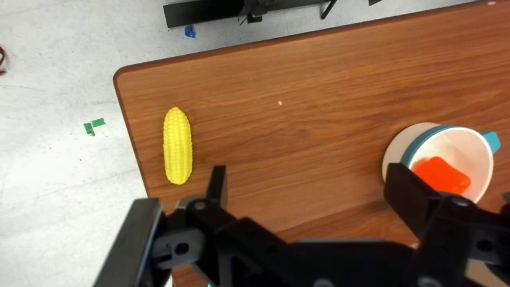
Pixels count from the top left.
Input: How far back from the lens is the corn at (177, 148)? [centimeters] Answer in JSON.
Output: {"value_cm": 33.5}
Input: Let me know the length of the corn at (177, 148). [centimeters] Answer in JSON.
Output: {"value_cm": 9.5}
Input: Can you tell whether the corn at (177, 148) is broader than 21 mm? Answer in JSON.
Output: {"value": true}
